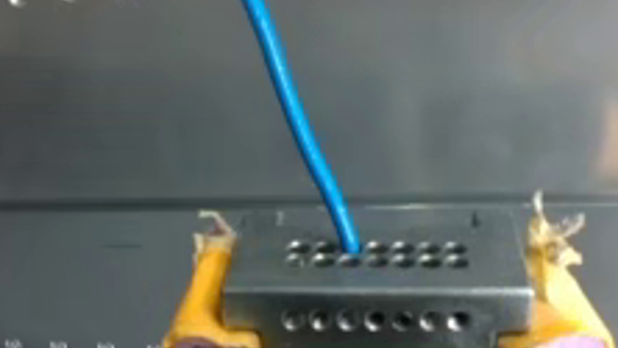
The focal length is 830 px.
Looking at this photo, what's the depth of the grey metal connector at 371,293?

111 mm.

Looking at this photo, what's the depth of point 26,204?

304 mm.

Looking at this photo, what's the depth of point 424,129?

244 mm.

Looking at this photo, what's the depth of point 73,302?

307 mm.

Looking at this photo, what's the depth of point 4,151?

302 mm.

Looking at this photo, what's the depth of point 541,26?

226 mm.

